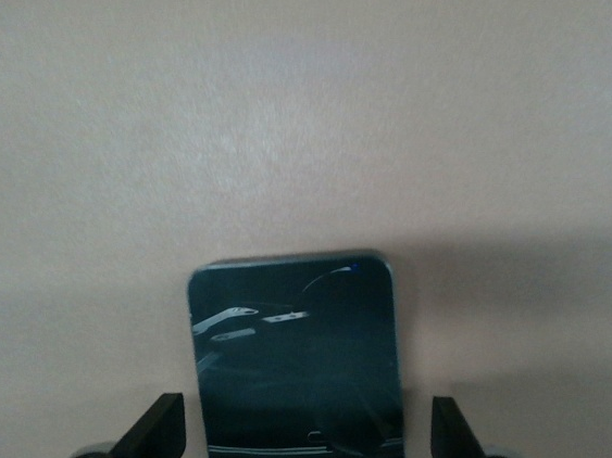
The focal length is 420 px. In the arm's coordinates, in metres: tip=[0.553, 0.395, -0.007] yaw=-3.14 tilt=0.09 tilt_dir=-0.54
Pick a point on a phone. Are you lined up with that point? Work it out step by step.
Phone: pixel (299, 366)
Going straight down, the gripper lands at: (312, 406)
Error right in the image ≈ -0.002 m
Error up in the image ≈ 0.021 m
Image right, in the arm's axes = (cos(yaw), sin(yaw)) = (cos(-3.14), sin(-3.14)) = (-1.000, -0.002)
Image up, in the arm's axes = (-sin(yaw), cos(yaw)) = (0.002, -1.000)
Move = error right × image right + error up × image up = -0.002 × (-1.000, -0.002) + 0.021 × (0.002, -1.000) = (0.002, -0.021) m
Goal = tip + move = (0.553, 0.395) + (0.002, -0.021) = (0.555, 0.374) m
Distance to move = √(0.002² + (-0.021)²) = 0.021 m
Lined up (within 0.02 m)? 0.021 ≥ 0.02, so no
